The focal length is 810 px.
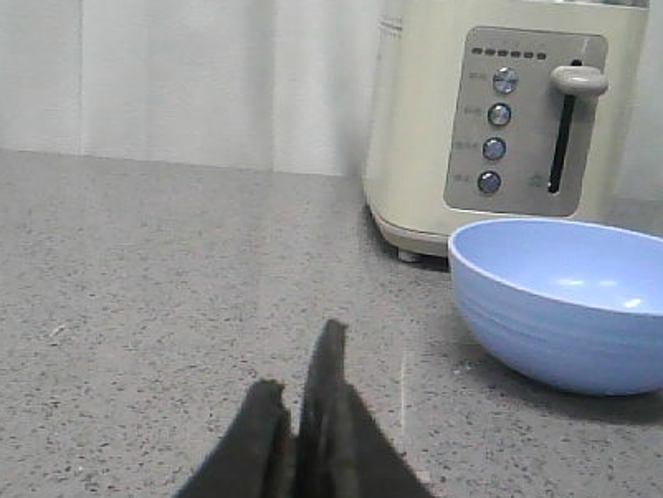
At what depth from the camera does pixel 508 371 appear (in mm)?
395

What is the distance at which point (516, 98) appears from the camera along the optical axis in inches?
19.11

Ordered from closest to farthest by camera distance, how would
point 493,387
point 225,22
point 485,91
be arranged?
point 493,387 → point 485,91 → point 225,22

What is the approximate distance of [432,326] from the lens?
440mm

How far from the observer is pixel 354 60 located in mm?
742

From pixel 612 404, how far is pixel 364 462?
31.0 cm

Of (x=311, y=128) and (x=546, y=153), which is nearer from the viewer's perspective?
(x=546, y=153)

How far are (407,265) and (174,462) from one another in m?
0.268

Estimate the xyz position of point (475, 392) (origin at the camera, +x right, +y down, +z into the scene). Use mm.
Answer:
(65, 65, 369)

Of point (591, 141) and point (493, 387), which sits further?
point (591, 141)

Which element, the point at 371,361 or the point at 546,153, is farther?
the point at 546,153

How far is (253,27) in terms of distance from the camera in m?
0.727

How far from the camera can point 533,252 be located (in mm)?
444

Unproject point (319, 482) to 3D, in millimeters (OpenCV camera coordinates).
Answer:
(-1, 27, 93)

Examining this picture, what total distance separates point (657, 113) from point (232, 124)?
0.386 meters

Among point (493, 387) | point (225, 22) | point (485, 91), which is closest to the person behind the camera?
point (493, 387)

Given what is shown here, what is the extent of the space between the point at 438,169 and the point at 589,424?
0.199 m

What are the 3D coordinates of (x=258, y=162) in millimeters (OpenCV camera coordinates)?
(-69, -81, 767)

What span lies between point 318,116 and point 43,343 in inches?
16.92

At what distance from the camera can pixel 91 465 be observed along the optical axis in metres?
0.290

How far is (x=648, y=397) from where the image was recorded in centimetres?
38.0

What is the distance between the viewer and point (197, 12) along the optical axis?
0.719m

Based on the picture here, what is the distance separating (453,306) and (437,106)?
0.396 ft
